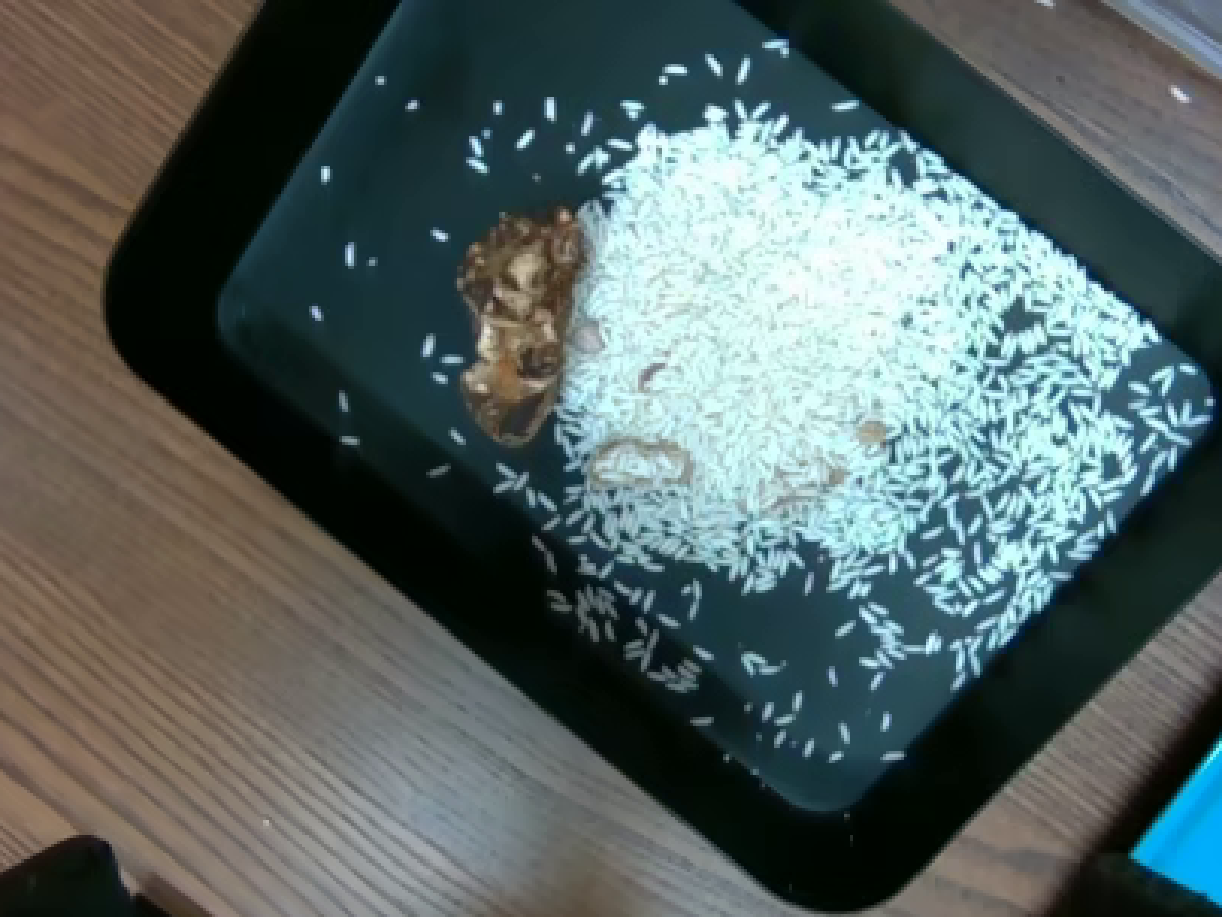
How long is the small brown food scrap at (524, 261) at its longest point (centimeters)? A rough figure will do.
6 centimetres

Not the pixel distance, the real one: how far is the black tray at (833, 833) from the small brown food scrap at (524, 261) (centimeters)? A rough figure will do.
18 centimetres

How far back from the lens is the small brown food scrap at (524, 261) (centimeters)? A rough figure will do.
25 centimetres

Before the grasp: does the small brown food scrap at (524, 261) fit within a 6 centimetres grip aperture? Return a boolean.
true

